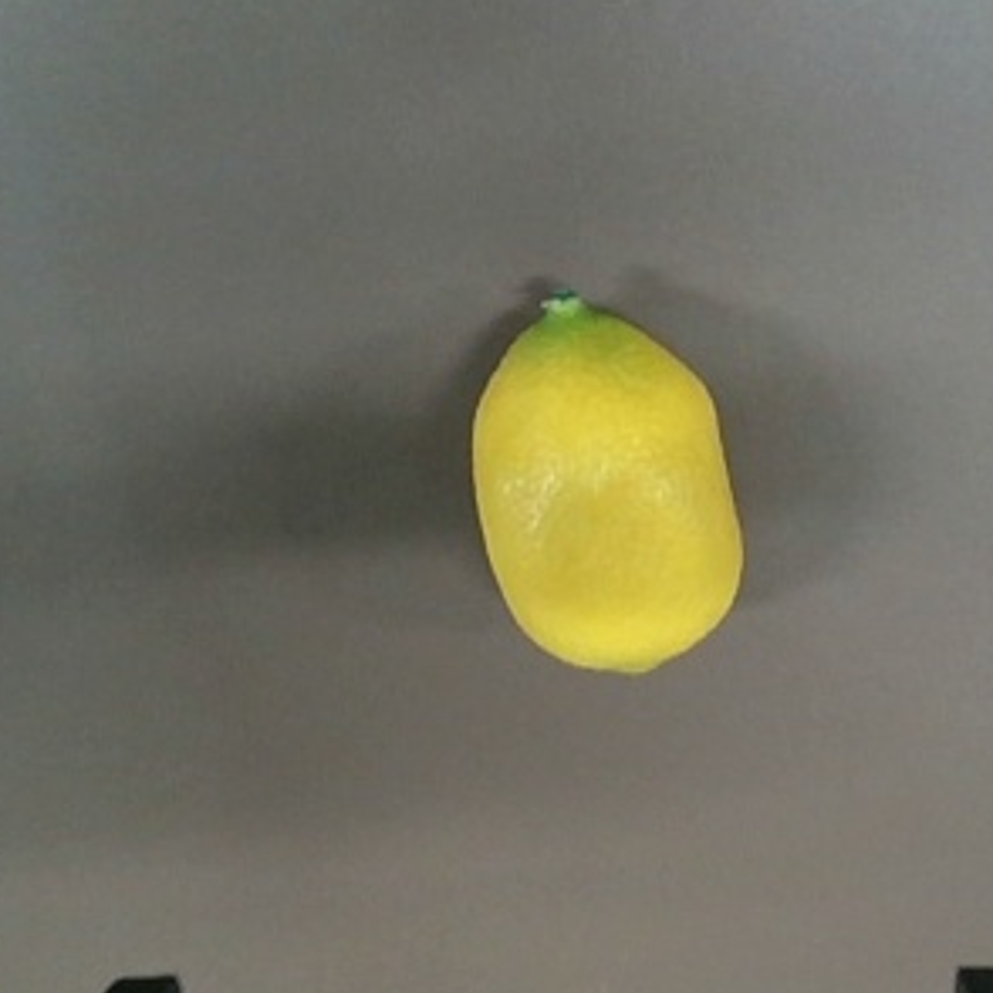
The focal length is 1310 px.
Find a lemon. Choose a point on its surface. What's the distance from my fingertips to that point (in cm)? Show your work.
Where the fingertips would meet: at (573, 987), depth ≈ 16.4 cm
Lemon: at (609, 525), depth ≈ 28.4 cm
Ahead = object depth - fingertip depth = 28.4 - 16.4 = 12.0 cm
Right of the fingertips ≈ 0.0 cm
Down from the fingertips ≈ -5.7 cm
Distance = sqrt(ahead^2 + right^2 + down^2) = sqrt(12.0^2 + 0.0^2 + (-5.7)^2) = 13.3 cm
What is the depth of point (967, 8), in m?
0.290
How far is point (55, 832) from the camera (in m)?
0.397
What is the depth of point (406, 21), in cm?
29.4
